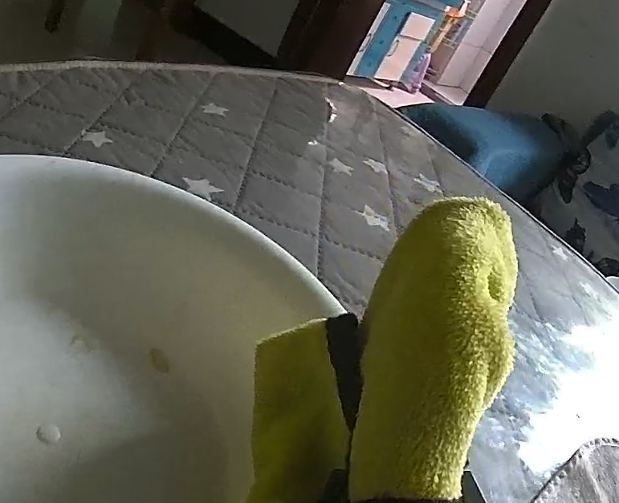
1. Tell me how much more distant the surface at (x=148, y=53) is than the surface at (x=94, y=84). [millimetres] No need to be exact.
1540 millimeters.
2. distance from camera to the surface at (x=596, y=305)? [millimetres] No need to be exact.
465 millimeters.
3. How much is the distance from the surface at (x=148, y=53) to the surface at (x=318, y=356)? [millimetres] No need to be exact.
2025 millimeters.
4. At what distance from the camera does the surface at (x=600, y=490) appear? [millimetres] No need to be exact.
267 millimeters.
